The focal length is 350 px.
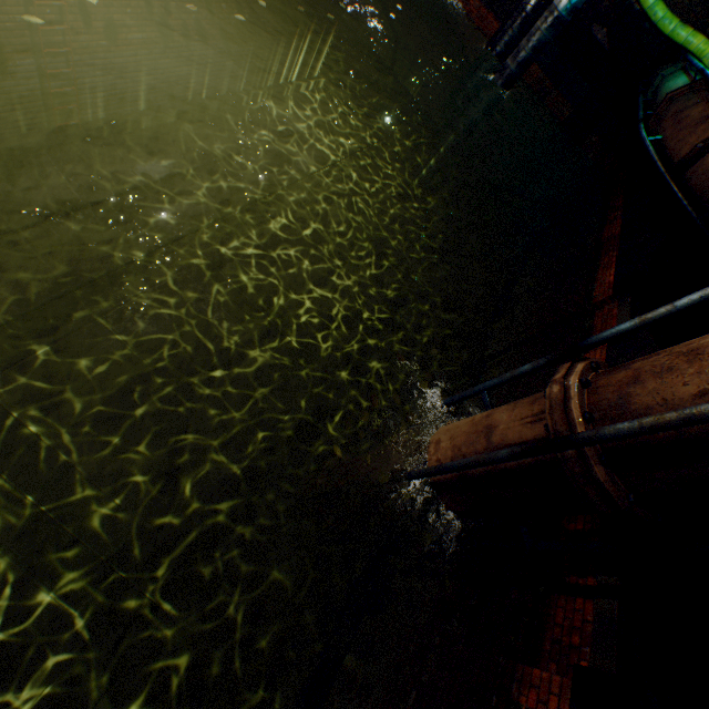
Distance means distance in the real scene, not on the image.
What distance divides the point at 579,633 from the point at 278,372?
20.8 feet

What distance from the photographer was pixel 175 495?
6.07 m

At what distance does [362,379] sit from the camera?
8.70m

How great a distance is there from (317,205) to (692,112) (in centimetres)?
840

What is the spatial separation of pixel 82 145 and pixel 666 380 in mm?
9517

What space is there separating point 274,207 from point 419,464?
8.32 metres

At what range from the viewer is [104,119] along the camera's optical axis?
23.1 ft

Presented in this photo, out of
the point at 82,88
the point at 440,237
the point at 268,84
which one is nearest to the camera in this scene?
the point at 82,88

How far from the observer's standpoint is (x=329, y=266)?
10086mm

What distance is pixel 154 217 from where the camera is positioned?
7.61 meters

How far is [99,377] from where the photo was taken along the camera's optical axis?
20.4 ft

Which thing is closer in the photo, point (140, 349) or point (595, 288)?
point (140, 349)

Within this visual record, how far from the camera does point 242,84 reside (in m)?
9.32

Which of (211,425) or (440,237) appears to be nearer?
(211,425)

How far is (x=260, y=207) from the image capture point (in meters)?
9.44

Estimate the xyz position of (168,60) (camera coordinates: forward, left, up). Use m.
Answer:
(7.20, 3.77, 5.97)

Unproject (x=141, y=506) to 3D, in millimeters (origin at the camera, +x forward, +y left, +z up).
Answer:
(5727, 3445, -2461)

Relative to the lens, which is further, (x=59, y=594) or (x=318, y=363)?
(x=318, y=363)

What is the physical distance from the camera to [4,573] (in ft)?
15.5

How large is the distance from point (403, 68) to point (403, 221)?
23.0ft

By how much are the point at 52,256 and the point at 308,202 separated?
6476mm

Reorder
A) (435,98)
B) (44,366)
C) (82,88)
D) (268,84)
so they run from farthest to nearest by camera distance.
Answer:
(435,98) → (268,84) → (82,88) → (44,366)

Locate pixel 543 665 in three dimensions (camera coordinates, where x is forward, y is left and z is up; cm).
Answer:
(352, -188, -309)
